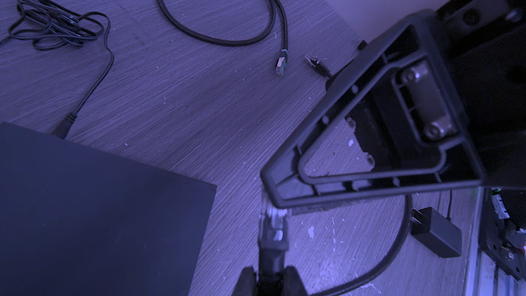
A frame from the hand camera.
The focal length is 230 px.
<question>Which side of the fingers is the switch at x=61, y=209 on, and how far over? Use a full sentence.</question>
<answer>The TCP must translate sideways to align with the switch at x=61, y=209, by 5.4 inches to the left.</answer>
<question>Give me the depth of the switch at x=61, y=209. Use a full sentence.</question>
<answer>Relative to the camera, the switch at x=61, y=209 sits at a depth of 6.2 inches.</answer>
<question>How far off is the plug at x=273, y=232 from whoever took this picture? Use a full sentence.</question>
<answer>The plug at x=273, y=232 appears at a camera distance of 3.4 inches.</answer>
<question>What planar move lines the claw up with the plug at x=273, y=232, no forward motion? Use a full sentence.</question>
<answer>The gripper is lined up with the plug at x=273, y=232 once it moves 0.1 inches to the right and 0.9 inches up.</answer>
